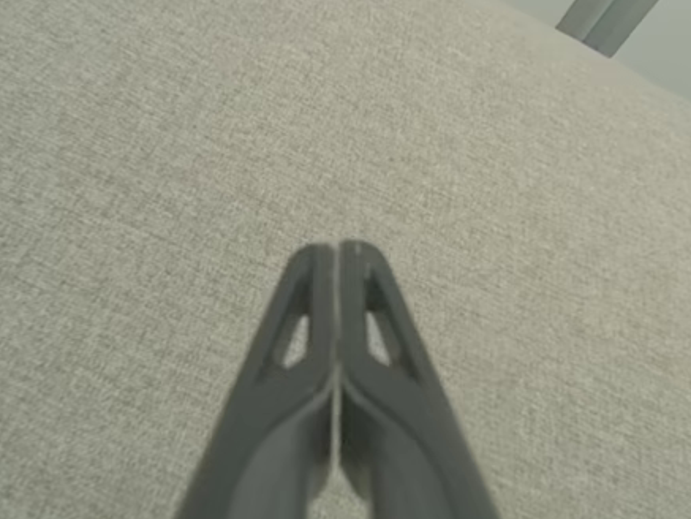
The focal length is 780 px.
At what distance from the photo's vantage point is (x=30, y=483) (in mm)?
156

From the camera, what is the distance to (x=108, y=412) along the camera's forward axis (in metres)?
0.17

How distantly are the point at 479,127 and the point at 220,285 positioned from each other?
0.14 meters

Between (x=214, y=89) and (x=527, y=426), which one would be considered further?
(x=214, y=89)

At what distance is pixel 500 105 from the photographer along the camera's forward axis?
32.5cm

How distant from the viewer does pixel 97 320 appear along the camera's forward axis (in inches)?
7.17

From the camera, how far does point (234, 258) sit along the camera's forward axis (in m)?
0.21

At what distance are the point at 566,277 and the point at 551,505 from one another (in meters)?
0.09

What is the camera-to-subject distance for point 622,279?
0.28 meters

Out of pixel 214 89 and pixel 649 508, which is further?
pixel 214 89

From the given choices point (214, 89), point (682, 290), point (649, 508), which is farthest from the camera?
point (682, 290)

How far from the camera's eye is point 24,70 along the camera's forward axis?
0.728 feet

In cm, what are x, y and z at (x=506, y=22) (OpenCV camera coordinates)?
(8.6, -12.7, 40.9)

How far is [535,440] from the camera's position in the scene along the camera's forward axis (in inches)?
8.43

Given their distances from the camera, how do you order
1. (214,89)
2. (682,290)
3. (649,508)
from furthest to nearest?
1. (682,290)
2. (214,89)
3. (649,508)

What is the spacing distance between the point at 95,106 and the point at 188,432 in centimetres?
10.5

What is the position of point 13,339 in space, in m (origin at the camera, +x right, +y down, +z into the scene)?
(-0.074, 0.018, 0.171)

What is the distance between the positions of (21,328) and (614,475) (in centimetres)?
16.1

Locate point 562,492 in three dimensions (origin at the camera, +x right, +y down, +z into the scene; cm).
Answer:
(5.7, 6.1, 20.8)

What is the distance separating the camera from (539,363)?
0.23 meters

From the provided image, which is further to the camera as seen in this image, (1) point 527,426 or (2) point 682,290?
(2) point 682,290

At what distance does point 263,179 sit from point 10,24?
9.2 centimetres

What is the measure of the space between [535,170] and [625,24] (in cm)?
52.6
